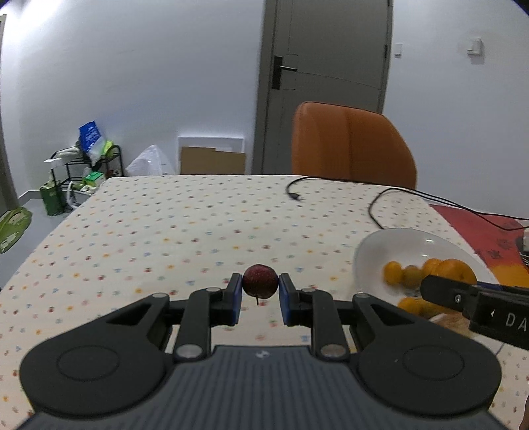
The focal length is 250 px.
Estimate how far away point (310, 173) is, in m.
0.534
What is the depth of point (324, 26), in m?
1.186
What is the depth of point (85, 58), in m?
1.156
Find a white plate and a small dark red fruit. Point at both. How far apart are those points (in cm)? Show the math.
White plate: at (408, 247), depth ≈ 27.3 cm
Small dark red fruit: at (260, 278), depth ≈ 13.8 cm
Offset in the image plane ≈ 18.7 cm
Depth offset = 27.3 - 13.8 = 13.5 cm
Distance = √(offset in the image plane² + depth offset²) = √(18.7² + 13.5²) = 23.1 cm
